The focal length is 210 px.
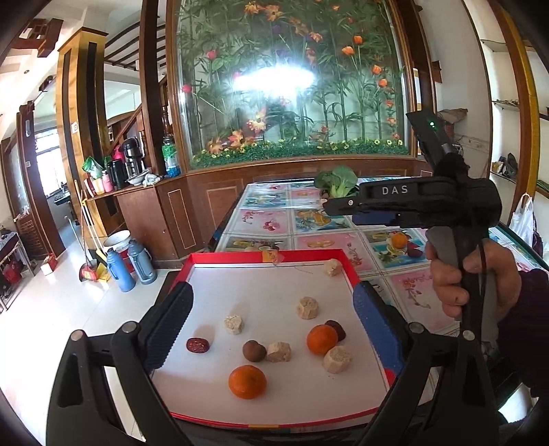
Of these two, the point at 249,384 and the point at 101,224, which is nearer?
the point at 249,384

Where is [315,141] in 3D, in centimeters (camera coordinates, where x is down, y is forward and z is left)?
(-59.5, 137.5, -30.1)

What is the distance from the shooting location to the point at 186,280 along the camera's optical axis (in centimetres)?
30.3

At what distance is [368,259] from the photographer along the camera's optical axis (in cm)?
34.0

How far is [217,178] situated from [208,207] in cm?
23.2

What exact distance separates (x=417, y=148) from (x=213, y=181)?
1583mm

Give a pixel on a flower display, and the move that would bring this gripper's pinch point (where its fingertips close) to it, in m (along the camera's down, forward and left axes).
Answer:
(292, 85), offset (-0.981, 1.065, -0.135)

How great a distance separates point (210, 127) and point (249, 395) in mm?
1504

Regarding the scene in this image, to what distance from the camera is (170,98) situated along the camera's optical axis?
3.790ft

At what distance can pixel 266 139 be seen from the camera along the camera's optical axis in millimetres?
1368

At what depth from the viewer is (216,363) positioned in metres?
0.185

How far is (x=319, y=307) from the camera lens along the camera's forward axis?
256 mm

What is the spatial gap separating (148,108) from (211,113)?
1.601 feet

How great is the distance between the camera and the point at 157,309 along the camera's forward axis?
0.254 ft

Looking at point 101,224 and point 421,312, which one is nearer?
point 421,312

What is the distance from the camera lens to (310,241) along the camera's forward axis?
0.412 meters

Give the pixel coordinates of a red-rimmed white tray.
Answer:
[260,256]

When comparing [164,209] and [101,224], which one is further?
[101,224]

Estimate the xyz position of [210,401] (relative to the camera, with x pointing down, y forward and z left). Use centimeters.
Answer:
(16.8, 14.4, 6.0)

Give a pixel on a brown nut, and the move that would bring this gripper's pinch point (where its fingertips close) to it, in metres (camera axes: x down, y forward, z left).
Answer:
(254, 350), offset (0.090, 0.054, 0.018)
